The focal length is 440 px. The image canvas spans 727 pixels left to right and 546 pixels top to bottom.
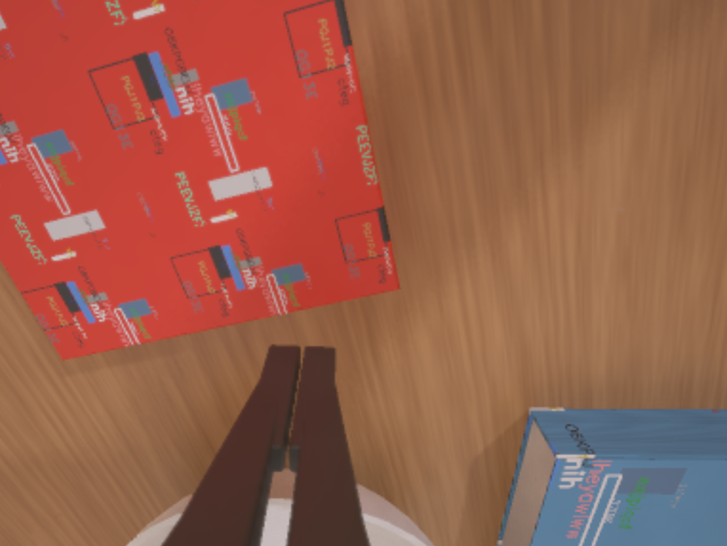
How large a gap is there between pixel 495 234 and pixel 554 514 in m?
0.114

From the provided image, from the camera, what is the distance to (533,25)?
131 millimetres

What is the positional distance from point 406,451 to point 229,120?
15.2 cm

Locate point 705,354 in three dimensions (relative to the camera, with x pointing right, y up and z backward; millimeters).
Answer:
(132, -32, -177)

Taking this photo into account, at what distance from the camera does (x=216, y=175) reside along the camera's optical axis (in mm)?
122

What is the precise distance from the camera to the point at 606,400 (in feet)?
0.604

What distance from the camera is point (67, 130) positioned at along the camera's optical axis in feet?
0.378

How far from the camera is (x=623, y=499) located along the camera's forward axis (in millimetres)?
170

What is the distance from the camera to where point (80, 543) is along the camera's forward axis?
8.19 inches

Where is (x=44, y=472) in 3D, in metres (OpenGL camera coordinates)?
(-0.149, -0.093, -0.188)

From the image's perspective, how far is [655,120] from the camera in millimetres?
142

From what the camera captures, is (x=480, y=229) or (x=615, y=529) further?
(x=615, y=529)

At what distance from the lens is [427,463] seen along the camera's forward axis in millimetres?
194

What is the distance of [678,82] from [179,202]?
15.0 cm

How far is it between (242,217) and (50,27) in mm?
64

